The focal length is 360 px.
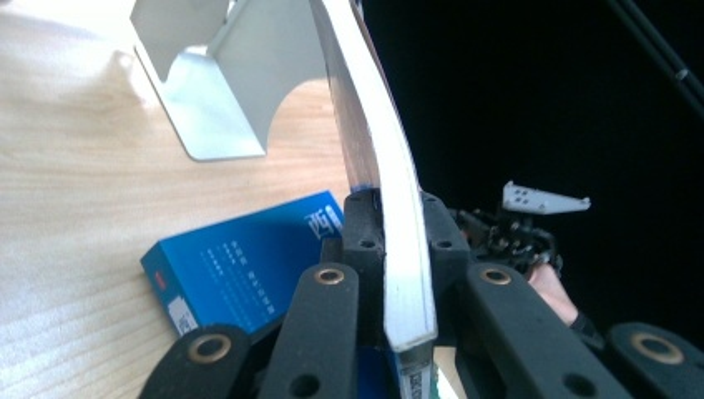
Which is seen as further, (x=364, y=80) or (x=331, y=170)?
(x=331, y=170)

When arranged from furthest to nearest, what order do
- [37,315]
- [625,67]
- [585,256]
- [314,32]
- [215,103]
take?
1. [585,256]
2. [625,67]
3. [215,103]
4. [314,32]
5. [37,315]

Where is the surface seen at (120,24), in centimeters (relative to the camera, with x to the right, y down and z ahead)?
(-21.9, -16.5, 33.7)

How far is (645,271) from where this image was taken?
96.9cm

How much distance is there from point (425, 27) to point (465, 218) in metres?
1.01

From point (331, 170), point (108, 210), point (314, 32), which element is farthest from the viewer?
point (331, 170)

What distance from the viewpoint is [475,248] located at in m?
0.41

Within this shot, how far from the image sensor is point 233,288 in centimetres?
22.7

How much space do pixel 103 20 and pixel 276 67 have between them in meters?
0.16

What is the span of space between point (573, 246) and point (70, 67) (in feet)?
3.88

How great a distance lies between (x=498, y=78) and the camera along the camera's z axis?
1112 millimetres

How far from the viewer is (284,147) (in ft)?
1.35

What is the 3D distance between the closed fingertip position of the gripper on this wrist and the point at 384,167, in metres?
0.03

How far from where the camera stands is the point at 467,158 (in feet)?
3.93

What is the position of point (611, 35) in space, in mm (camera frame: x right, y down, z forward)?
(679, -429, 937)

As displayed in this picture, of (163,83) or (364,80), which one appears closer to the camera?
(364,80)

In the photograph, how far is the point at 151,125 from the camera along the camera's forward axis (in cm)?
30.3

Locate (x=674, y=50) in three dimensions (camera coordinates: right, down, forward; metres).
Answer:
(0.781, -0.360, 0.868)

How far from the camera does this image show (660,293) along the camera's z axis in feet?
3.14

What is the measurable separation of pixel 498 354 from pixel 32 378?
0.23 m

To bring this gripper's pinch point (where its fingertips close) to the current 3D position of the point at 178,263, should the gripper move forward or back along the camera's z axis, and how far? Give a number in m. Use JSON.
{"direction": "forward", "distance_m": 0.099}

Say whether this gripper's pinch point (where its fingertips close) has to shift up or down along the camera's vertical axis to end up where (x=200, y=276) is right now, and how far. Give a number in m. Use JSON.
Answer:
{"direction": "down", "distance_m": 0.039}

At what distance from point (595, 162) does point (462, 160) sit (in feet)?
1.23

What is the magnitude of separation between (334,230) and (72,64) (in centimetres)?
24.9

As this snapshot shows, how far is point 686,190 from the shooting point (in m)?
0.90

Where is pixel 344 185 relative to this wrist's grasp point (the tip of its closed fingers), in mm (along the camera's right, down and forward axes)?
(-20, -25, 341)

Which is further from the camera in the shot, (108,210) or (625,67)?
(625,67)
